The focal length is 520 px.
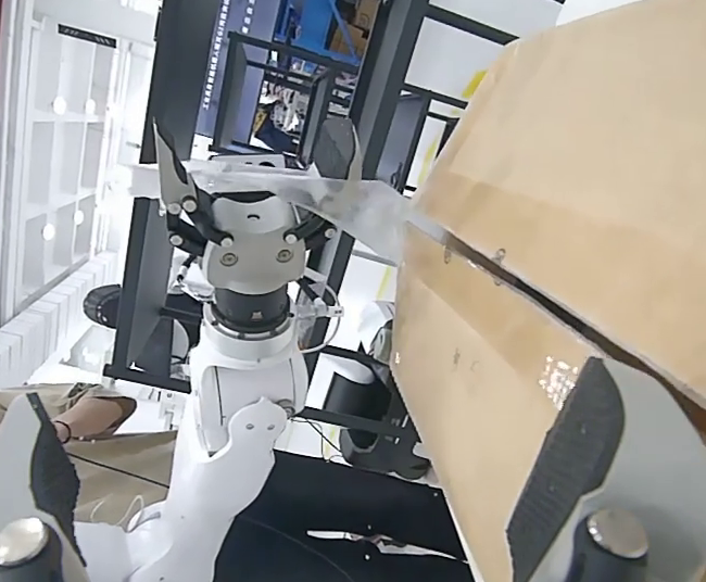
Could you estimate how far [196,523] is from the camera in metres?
0.506

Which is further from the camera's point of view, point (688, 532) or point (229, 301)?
point (229, 301)

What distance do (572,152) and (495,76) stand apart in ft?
0.463

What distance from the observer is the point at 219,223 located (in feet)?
1.148

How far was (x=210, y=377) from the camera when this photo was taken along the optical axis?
42.5 centimetres

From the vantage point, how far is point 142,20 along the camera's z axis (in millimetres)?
4265

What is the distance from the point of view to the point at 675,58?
0.606ft

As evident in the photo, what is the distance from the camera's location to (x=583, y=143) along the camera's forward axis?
21.9cm

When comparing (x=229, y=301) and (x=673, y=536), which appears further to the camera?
(x=229, y=301)

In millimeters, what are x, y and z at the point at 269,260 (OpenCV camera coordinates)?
(-60, -18, 366)

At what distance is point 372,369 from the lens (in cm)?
146.1

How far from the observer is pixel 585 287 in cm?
18.1

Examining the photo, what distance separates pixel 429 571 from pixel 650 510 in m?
1.026

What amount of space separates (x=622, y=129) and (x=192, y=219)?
246 mm

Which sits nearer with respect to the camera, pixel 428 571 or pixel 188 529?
pixel 188 529

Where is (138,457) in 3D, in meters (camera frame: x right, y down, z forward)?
(-0.426, 0.334, 0.986)

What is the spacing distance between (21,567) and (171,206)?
0.286 meters

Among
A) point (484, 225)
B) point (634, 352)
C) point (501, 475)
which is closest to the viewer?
point (634, 352)

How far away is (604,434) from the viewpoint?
0.275ft

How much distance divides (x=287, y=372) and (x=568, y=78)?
0.974 feet

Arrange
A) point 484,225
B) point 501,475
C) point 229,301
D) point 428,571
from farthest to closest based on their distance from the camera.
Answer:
point 428,571 > point 229,301 > point 484,225 > point 501,475

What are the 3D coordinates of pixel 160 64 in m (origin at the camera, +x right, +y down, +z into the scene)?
(-0.283, -0.323, 0.767)

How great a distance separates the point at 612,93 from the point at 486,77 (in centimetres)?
16.0
